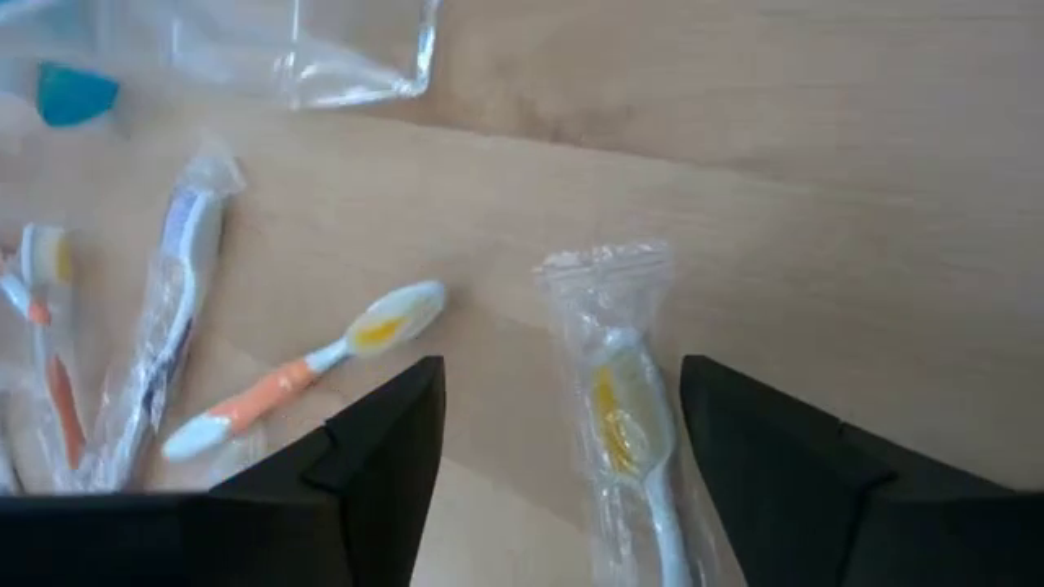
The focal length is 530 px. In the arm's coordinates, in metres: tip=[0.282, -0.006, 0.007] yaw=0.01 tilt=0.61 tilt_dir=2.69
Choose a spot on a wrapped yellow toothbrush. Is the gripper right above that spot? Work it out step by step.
Wrapped yellow toothbrush: at (628, 428)
Spot straight below the gripper: (604, 363)
Error right in the image ~ 0.006 m
Error up in the image ~ -0.015 m
Image right, in the arm's axes = (cos(yaw), sin(yaw)) = (cos(0.01), sin(0.01)) = (1.000, 0.010)
Image up, in the arm's axes = (-sin(yaw), cos(yaw)) = (-0.010, 1.000)
Move = error right * image right + error up * image up = 0.006 * (1.000, 0.010) + (-0.015) * (-0.010, 1.000) = (0.006, -0.015) m
New position = tip + move = (0.282, -0.006) + (0.006, -0.015) = (0.288, -0.021) m
Length of the move = sqrt(0.006**2 + (-0.015)**2) = 0.016 m
Lined up (within 0.02 m)? 0.016 < 0.02, so yes
